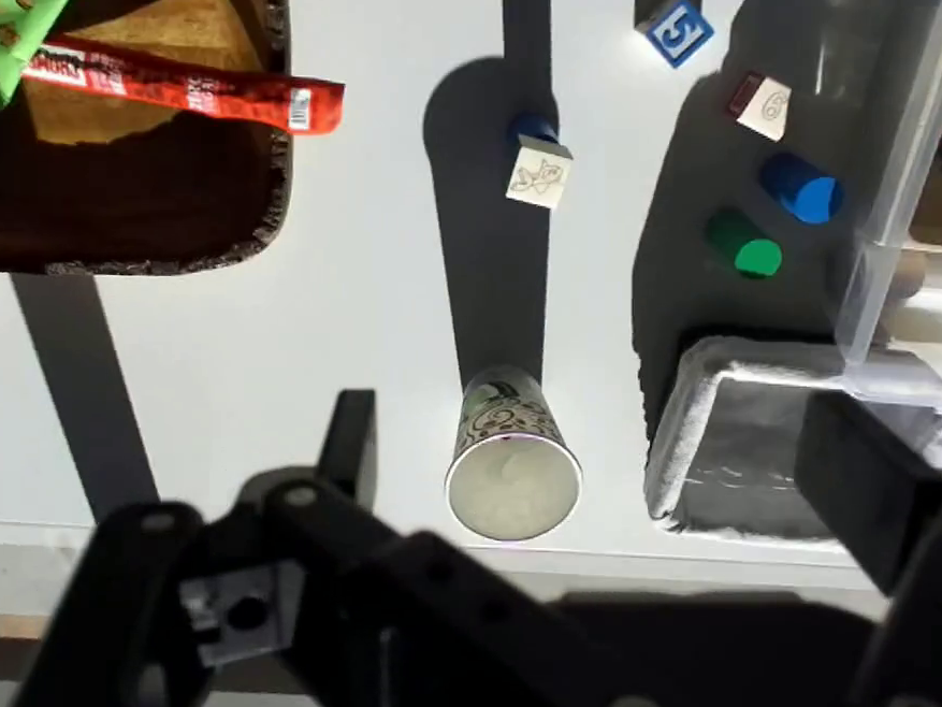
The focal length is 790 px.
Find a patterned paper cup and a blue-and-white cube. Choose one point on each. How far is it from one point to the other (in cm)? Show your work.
Patterned paper cup: pixel (512, 461), depth ~ 51.4 cm
Blue-and-white cube: pixel (677, 32), depth ~ 45.7 cm
Offset across the image ~ 27.2 cm
Depth offset = 51.4 - 45.7 = 5.7 cm
Distance = sqrt(offset across the image**2 + depth offset**2) = sqrt(27.2**2 + 5.7**2) = 27.8 cm
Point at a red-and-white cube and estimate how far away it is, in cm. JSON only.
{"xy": [758, 105], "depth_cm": 47.5}
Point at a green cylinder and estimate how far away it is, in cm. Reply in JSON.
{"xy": [745, 243], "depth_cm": 48.6}
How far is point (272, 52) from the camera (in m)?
0.44
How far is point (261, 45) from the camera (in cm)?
45.3
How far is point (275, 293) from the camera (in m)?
0.57
